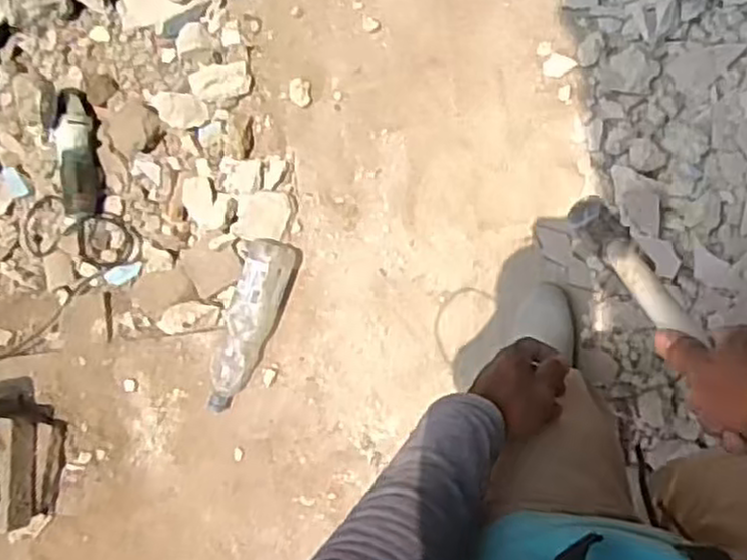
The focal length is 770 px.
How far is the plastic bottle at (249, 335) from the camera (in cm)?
145.2
